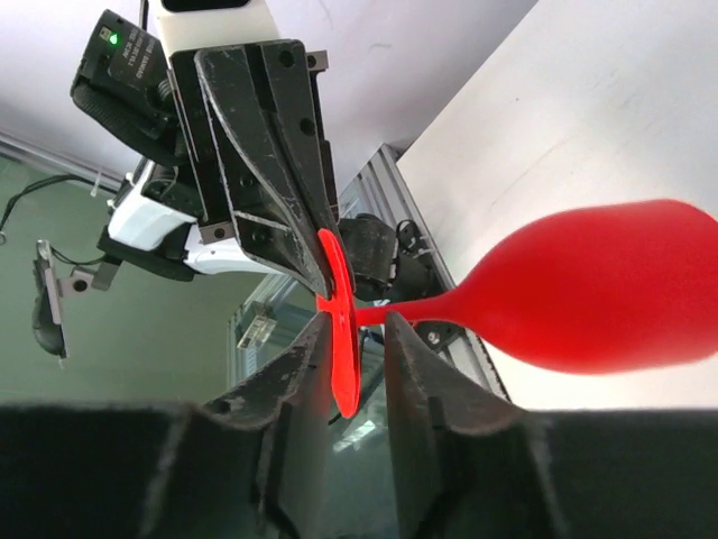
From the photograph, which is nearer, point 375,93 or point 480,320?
point 480,320

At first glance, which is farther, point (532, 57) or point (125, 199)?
point (532, 57)

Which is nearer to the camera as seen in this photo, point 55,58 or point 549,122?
point 549,122

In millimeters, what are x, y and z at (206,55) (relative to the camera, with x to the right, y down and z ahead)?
(-68, -93, 190)

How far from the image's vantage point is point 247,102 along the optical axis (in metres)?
0.20

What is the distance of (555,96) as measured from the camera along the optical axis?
0.52 m

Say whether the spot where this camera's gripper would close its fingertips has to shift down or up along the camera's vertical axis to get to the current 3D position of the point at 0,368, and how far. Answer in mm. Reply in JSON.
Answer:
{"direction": "down", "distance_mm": 147}

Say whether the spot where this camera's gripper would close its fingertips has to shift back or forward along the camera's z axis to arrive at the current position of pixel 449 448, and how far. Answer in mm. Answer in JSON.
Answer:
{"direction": "back", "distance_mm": 104}

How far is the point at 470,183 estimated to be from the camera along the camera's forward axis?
57.9 cm

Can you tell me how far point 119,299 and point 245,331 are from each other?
10.99 inches

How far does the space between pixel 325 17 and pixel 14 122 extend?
1.548ft

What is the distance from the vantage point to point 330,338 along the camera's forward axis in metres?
0.13

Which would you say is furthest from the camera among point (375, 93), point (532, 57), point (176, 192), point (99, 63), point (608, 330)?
point (375, 93)

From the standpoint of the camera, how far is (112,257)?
789 millimetres

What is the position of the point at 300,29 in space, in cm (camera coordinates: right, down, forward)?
(-8.9, -34.1, 62.1)

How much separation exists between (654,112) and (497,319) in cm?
37.3

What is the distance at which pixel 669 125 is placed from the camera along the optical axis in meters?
0.40

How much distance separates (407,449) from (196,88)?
0.637 feet

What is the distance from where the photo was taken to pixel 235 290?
105.3 cm

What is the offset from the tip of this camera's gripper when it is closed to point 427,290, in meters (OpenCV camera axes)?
(0.084, 0.010, 0.404)

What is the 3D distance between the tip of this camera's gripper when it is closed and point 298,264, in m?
0.06

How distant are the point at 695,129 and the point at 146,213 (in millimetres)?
518

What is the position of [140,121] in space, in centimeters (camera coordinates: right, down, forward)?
(-13.5, -9.0, 26.5)

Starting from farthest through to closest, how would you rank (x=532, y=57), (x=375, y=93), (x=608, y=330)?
(x=375, y=93) > (x=532, y=57) > (x=608, y=330)

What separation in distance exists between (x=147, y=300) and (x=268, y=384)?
993mm

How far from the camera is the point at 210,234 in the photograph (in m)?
0.24

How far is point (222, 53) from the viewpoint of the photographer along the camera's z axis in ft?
0.63
